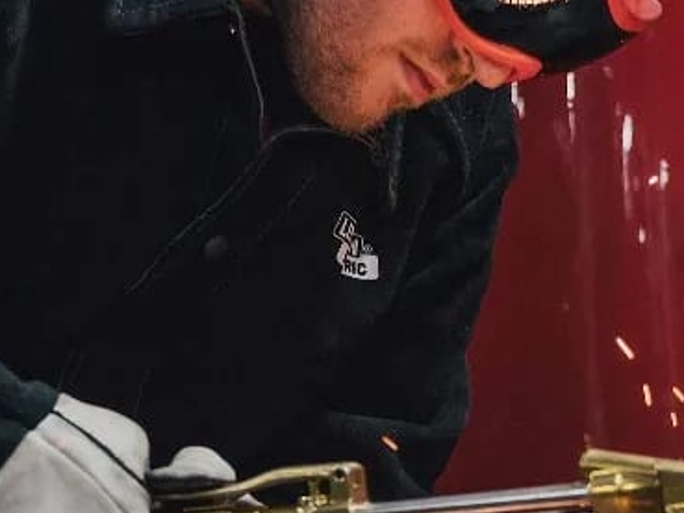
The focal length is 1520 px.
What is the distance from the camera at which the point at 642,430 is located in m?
2.09

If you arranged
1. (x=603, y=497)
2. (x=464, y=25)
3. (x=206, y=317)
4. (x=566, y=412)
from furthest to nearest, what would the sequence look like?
(x=566, y=412)
(x=206, y=317)
(x=464, y=25)
(x=603, y=497)

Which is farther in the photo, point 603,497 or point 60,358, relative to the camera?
point 60,358

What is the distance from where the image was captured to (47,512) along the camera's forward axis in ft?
3.82

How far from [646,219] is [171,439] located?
80cm

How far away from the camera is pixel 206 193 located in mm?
1544

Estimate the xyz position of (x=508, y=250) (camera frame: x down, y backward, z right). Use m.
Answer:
(-0.01, -2.19, 0.24)

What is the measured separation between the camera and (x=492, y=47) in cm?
139

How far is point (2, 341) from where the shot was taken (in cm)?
153

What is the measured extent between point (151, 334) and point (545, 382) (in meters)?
0.73

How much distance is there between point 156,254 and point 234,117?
158mm

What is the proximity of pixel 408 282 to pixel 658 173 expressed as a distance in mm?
501

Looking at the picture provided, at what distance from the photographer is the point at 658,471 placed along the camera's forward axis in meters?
1.02

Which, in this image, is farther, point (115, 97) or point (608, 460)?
point (115, 97)

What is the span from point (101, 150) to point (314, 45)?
0.24 meters

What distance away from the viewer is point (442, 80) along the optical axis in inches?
59.7

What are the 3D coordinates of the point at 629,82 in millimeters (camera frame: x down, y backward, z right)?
(-245, -2122, 403)

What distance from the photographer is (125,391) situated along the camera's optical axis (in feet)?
5.20

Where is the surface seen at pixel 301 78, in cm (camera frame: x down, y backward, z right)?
(-18, -157, -4)

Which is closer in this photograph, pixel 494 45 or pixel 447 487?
pixel 494 45

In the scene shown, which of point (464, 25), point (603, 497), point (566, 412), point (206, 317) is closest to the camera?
point (603, 497)

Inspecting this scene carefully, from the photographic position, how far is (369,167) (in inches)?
65.5

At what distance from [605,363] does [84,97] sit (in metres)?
0.92
